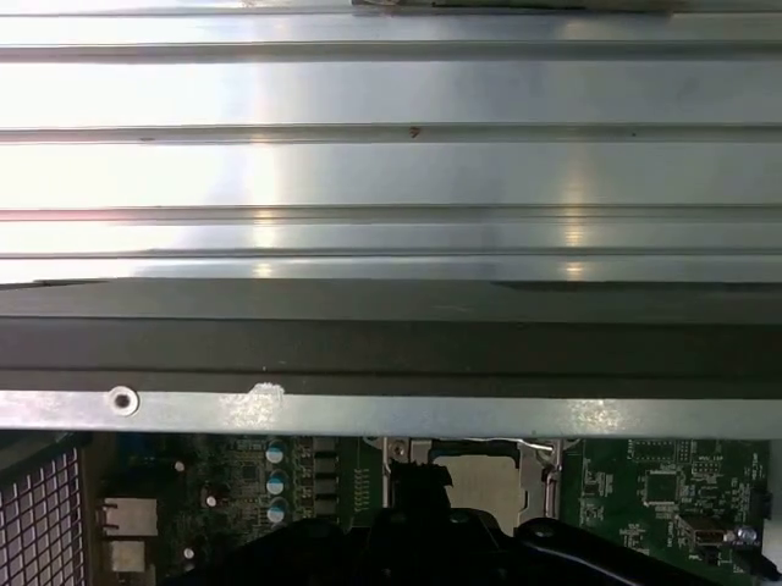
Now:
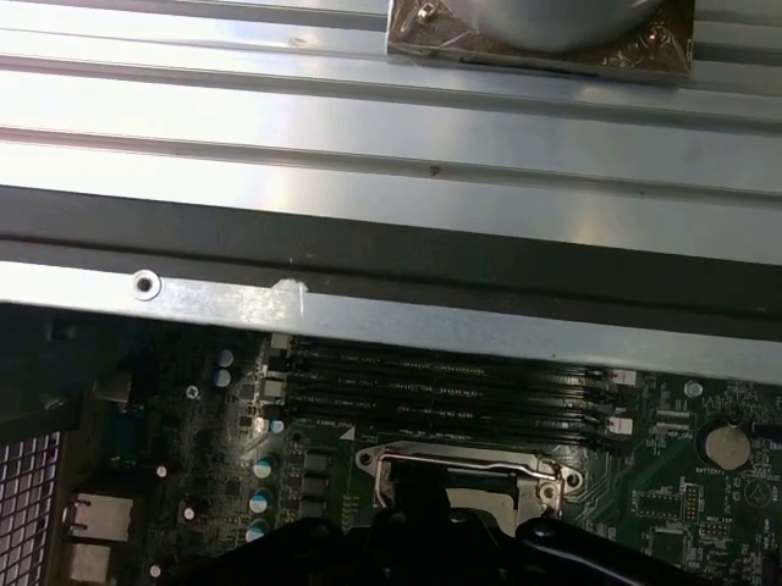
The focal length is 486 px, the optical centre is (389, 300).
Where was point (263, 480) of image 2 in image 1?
[276, 464]
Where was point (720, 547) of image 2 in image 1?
[711, 482]
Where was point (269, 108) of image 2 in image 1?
[232, 81]
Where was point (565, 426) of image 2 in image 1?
hidden
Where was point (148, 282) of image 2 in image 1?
[125, 398]
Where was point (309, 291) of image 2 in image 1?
[287, 393]
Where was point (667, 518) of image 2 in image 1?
[662, 461]
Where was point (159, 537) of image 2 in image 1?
[187, 522]
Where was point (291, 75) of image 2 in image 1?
[251, 41]
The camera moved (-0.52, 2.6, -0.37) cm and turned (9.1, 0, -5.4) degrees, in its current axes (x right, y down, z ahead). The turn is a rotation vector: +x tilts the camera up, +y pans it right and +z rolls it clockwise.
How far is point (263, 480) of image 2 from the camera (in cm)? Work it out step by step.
In image 1: (276, 464)
Lens distortion: small
With the camera's turn undone = (276, 464) rotated by (-9.1, 0, 5.4) degrees = (248, 543)
Disparity in y = 543 - 480 = 63 px
Pixels from centre = 543 - 300 = 243 px
Depth = (focal length * move down - pixels from centre * move ahead) / disparity = (486 * 2.6 - 243 * (-0.37)) / 63 = (1263.6 - (-89.91)) / 63 = 1353.51 / 63 = 21.5 cm
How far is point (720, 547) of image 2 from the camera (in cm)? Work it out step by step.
In image 1: (711, 482)
Lens distortion: small
With the camera's turn undone = (711, 482) rotated by (-9.1, 0, 5.4) degrees = (714, 610)
Disparity in y = 610 - 547 = 63 px
Pixels from centre = 610 - 300 = 310 px
Depth = (focal length * move down - pixels from centre * move ahead) / disparity = (486 * 2.6 - 310 * (-0.37)) / 63 = (1263.6 - (-114.7)) / 63 = 1378.3 / 63 = 21.9 cm
